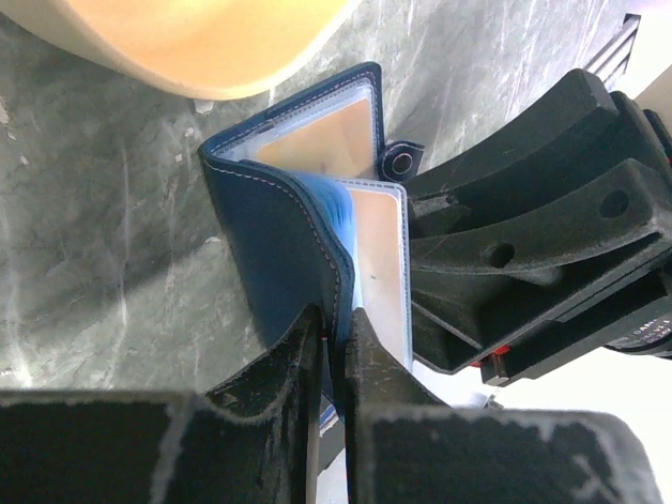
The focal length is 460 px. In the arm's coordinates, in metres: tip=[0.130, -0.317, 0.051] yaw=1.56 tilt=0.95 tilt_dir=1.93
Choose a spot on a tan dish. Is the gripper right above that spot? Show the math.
Tan dish: pixel (209, 48)
Where the gripper would land: (280, 283)
Offset right in the image ≈ -0.020 m
Offset up in the image ≈ 0.080 m
Image right, in the arm's axes = (cos(yaw), sin(yaw)) = (cos(1.56), sin(1.56)) = (0.011, 1.000)
Image up, in the arm's axes = (-sin(yaw), cos(yaw)) = (-1.000, 0.011)
Move = offset right × image right + offset up × image up = -0.020 × (0.011, 1.000) + 0.080 × (-1.000, 0.011) = (-0.080, -0.019) m
Goal = tip + move = (0.130, -0.317) + (-0.080, -0.019) = (0.050, -0.336) m
Distance to move = √((-0.080)² + (-0.019)²) = 0.082 m
Lined up (within 0.02 m)? 0.082 ≥ 0.02, so no
